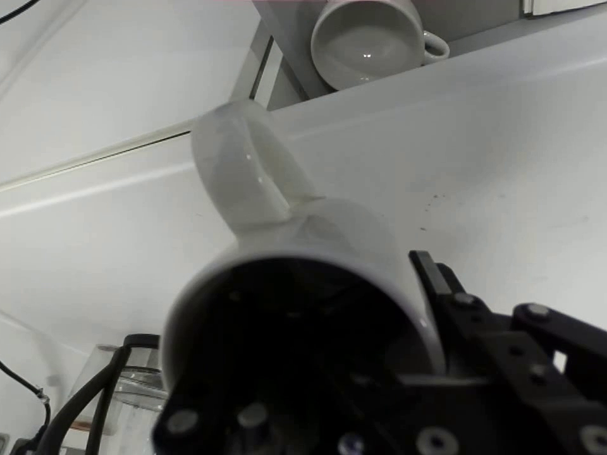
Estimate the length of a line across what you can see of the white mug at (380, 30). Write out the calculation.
Actual size ≈ 9.6 cm
Endpoints: (311, 52), (420, 19)
Size in pixels = √((420 − 311)² + (52 − 19)²) = 114 px
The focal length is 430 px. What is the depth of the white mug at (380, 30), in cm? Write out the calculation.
Distance = focal length × actual size / size in pixels = 430 × 9.6 / 114 = 36.2 cm
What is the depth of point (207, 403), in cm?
8.8
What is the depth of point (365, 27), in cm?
39.0
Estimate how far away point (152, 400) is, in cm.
71.4
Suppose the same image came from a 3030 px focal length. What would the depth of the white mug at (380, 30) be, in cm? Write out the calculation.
Distance = focal length × actual size / size in pixels = 3030 × 9.6 / 114 = 255.2 cm
